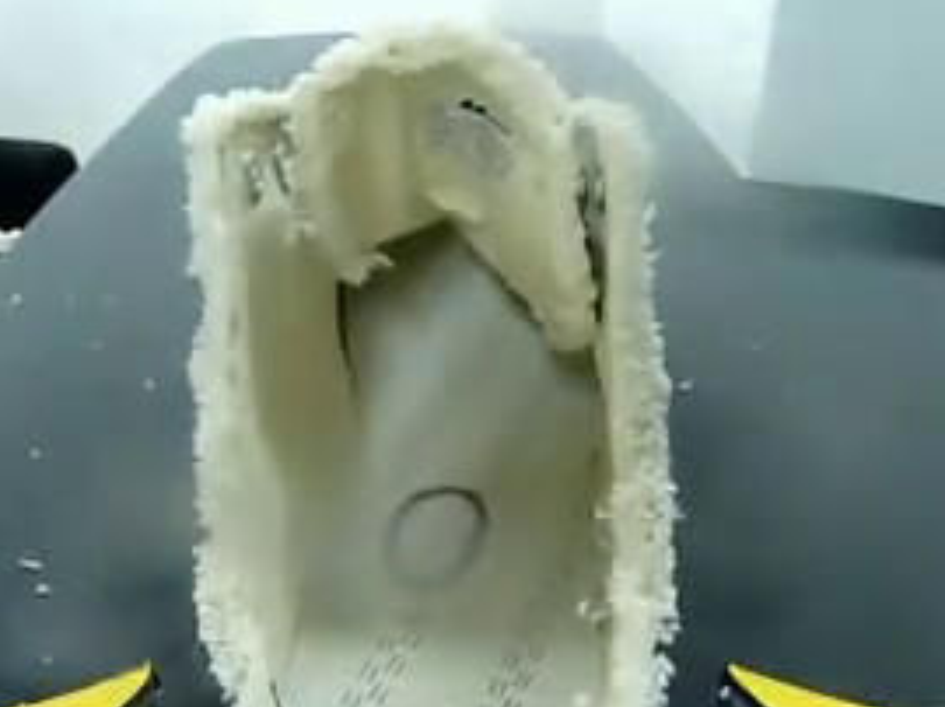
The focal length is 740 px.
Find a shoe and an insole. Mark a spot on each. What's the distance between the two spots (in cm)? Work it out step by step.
Shoe: pixel (509, 628), depth ≈ 14.6 cm
Insole: pixel (439, 694), depth ≈ 13.4 cm
Difference across the image ≈ 1.7 cm
Depth difference = 14.6 - 13.4 = 1.2 cm
Distance = √(difference across the image² + depth difference²) = √(1.7² + 1.2²) = 2.1 cm
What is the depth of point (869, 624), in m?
0.16
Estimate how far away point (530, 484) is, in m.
0.18
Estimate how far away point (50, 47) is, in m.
1.34
